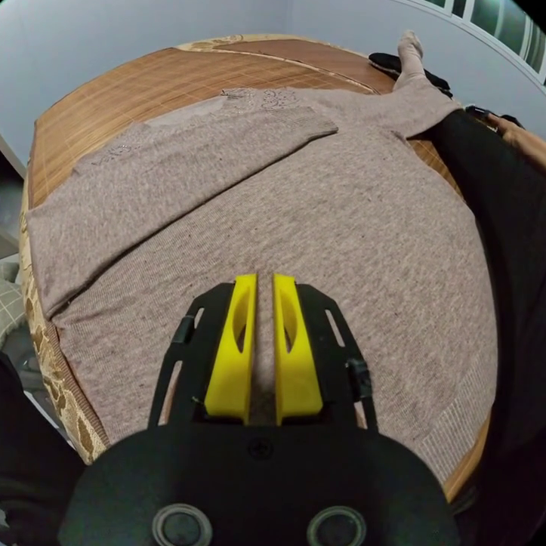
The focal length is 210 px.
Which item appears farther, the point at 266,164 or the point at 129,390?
the point at 266,164

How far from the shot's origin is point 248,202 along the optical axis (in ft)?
0.780

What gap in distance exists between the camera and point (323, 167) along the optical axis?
0.274 meters

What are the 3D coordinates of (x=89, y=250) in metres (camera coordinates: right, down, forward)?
(-0.211, -0.029, 0.190)

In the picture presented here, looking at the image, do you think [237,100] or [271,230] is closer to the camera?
[271,230]

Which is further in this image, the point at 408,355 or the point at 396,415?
the point at 408,355

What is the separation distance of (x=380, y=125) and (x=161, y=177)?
41.5cm

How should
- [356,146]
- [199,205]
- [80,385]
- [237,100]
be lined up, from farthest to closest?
[237,100]
[356,146]
[199,205]
[80,385]

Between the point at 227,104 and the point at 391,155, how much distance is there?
32.6 cm

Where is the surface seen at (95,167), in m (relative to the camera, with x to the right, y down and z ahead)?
(-0.290, -0.181, 0.252)

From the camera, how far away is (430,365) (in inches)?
6.74

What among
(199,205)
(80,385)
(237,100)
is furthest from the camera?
(237,100)

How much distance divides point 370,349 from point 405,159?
1.099 ft

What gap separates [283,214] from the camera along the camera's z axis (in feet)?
0.764

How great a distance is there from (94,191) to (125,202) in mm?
73

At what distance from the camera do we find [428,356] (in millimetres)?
175

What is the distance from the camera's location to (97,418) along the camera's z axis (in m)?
0.127

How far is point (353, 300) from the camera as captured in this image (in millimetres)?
197

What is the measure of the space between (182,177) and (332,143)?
0.235 m

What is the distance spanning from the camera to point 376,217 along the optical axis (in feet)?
0.801

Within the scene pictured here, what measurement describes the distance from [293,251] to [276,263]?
2.3 centimetres

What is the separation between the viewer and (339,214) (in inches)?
9.46

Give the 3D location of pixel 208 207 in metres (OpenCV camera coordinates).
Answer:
(-0.074, -0.076, 0.231)
